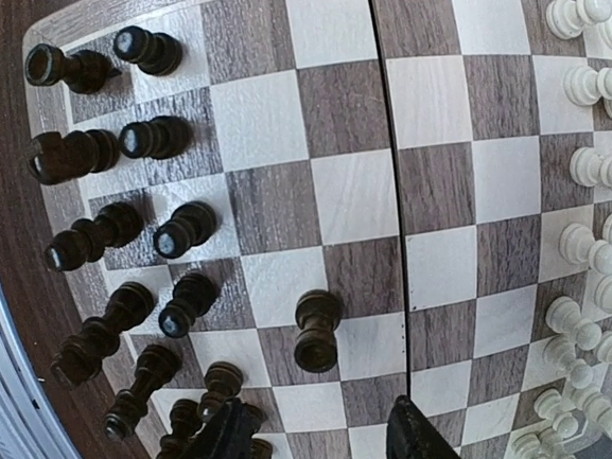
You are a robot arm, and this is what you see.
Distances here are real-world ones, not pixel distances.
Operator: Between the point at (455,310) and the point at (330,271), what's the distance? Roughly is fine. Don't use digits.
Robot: Five centimetres.
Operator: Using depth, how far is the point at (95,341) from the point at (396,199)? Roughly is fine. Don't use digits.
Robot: Eleven centimetres.
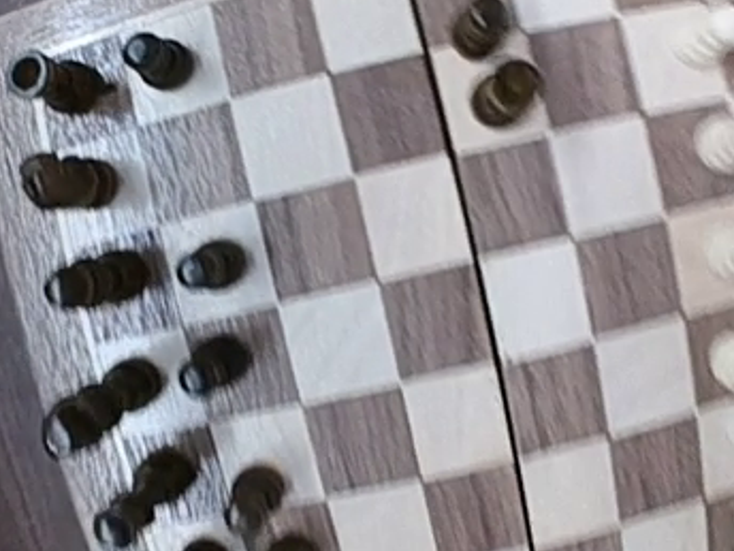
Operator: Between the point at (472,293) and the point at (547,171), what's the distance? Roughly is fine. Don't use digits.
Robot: Four centimetres.
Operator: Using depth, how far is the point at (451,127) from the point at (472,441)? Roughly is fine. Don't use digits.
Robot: Nine centimetres.
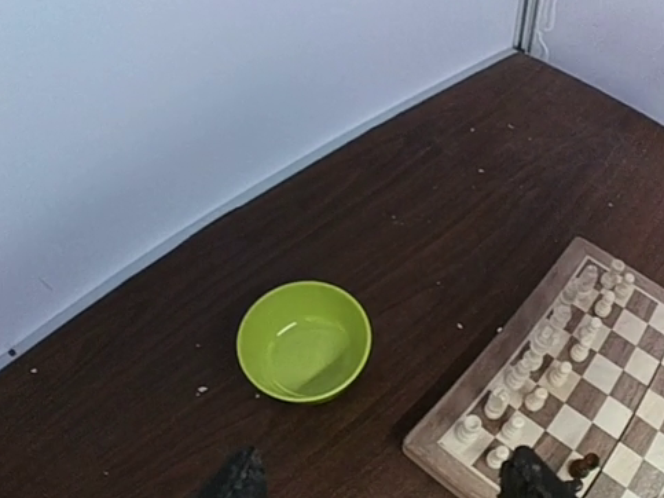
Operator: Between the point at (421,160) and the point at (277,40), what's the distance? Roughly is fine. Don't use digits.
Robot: Twenty-four centimetres.
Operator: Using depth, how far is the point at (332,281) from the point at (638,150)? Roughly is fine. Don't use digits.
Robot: Forty-eight centimetres.
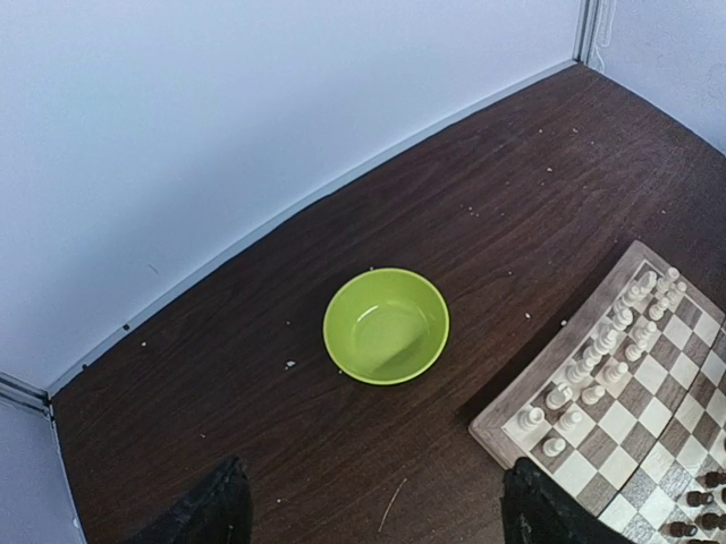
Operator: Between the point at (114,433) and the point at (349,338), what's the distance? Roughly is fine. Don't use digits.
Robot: Thirty-two centimetres.
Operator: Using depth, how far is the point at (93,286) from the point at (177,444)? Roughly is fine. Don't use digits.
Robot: Twenty-three centimetres.
